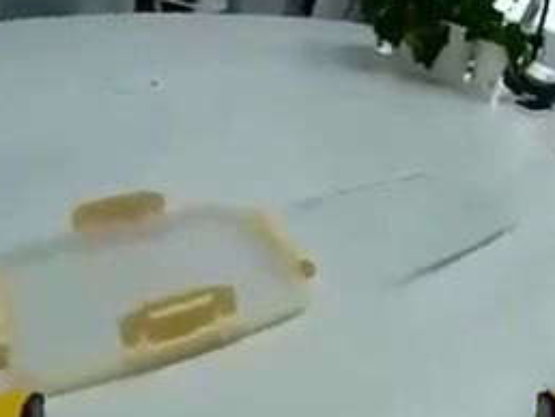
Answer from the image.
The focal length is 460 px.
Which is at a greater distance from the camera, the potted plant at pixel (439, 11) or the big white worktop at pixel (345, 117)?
The potted plant.
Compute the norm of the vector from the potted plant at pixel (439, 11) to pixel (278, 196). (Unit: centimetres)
About 62 centimetres.
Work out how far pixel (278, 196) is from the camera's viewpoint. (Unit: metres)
About 0.37 metres.
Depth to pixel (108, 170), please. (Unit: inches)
About 14 inches.
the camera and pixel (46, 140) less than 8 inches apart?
No.
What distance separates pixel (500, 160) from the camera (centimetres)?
About 52 centimetres.
